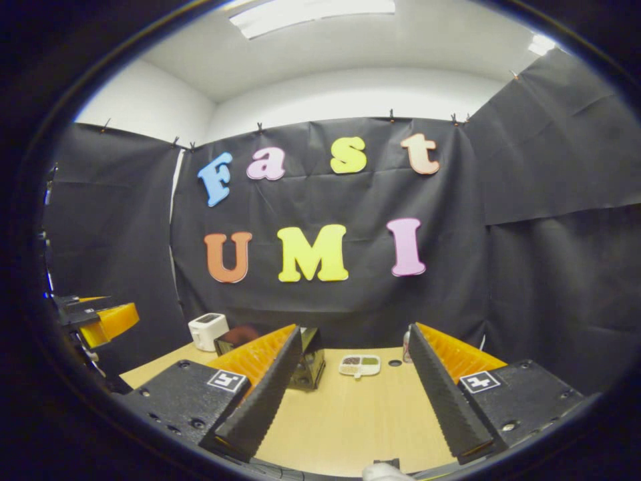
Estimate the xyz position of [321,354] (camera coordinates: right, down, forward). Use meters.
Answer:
(-0.012, 0.472, 0.680)

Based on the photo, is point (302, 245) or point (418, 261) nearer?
point (418, 261)

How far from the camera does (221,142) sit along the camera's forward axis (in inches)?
47.26

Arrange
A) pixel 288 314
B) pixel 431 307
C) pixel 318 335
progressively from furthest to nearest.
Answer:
pixel 288 314, pixel 431 307, pixel 318 335

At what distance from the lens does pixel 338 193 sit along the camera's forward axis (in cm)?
103.8

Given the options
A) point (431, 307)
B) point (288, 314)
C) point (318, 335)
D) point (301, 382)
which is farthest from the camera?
point (288, 314)

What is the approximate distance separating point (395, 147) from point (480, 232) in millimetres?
675

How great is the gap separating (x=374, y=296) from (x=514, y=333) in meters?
0.693

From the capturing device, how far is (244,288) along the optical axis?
103.2cm

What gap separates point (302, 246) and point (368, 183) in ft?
1.572

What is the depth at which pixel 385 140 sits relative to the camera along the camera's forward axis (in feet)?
3.372

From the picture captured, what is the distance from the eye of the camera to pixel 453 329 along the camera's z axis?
79.4cm

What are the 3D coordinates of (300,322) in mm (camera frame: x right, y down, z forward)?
(-109, 453, 977)

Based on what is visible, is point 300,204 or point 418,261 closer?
point 418,261

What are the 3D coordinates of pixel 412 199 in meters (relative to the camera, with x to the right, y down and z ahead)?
(0.438, -0.230, 0.943)

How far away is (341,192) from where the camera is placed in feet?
3.394

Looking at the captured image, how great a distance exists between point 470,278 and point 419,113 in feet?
3.828

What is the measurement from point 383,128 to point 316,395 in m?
1.455

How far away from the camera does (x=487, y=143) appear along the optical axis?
70.0cm

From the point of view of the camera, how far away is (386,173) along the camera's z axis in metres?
0.990

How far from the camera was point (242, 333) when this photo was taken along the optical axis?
2.220 feet

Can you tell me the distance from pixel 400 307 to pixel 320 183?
79.9 centimetres
